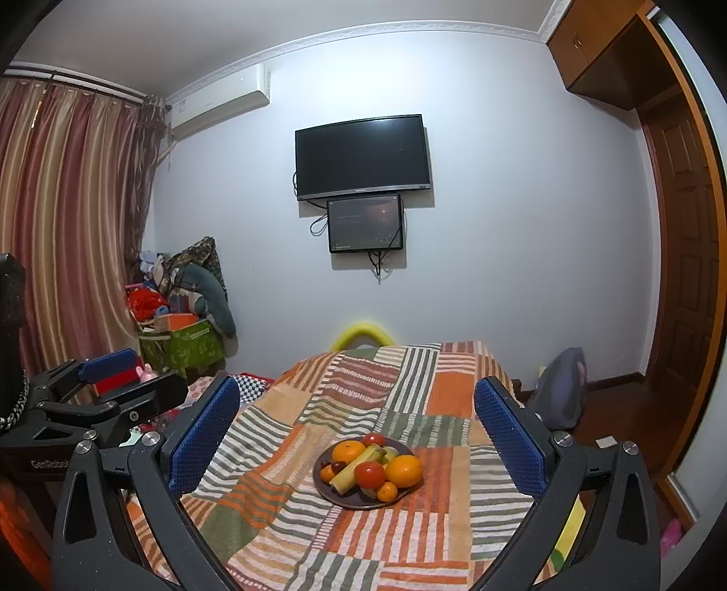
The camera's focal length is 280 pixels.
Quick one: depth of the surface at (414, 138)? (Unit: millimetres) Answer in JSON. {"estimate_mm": 1280}
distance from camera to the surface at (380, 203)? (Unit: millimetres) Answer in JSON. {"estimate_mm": 1374}
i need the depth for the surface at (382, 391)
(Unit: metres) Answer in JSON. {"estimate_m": 0.714}
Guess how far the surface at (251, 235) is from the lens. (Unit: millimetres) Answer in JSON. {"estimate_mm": 1638}
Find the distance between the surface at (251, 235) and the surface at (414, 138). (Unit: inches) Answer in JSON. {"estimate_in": 43.8}
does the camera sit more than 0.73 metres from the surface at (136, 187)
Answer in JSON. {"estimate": true}
